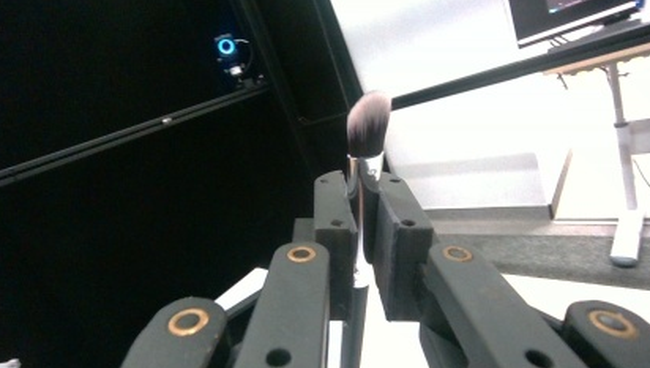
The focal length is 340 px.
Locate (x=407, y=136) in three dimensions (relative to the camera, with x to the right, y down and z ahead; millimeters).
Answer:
(441, -252, 1826)

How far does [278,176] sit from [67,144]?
79.1 cm

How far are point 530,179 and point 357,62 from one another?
1020 mm

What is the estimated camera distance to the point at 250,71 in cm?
149.7

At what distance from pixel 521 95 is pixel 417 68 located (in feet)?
1.554

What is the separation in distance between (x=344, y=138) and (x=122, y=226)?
2.875ft

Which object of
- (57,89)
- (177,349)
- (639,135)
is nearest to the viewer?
(177,349)

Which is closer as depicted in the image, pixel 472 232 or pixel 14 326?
pixel 14 326

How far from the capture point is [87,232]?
1.077 meters

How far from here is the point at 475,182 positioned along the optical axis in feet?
5.631

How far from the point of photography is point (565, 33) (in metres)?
1.212

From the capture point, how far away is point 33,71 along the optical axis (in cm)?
102.4

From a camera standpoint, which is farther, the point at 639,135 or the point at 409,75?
the point at 409,75

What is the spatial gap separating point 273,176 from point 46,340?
0.952 meters

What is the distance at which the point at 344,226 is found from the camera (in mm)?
78

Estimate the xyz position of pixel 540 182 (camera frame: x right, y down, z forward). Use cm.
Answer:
(96.9, -0.7, 153.1)

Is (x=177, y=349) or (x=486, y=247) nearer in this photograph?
(x=177, y=349)

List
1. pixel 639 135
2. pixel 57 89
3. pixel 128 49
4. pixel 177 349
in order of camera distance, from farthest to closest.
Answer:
1. pixel 639 135
2. pixel 128 49
3. pixel 57 89
4. pixel 177 349

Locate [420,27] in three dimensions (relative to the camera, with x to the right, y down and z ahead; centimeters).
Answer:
(42.9, -70.2, 153.7)

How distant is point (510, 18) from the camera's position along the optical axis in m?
1.300

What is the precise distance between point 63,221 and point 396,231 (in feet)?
4.132

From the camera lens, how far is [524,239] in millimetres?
1504

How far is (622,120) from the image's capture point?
1294mm
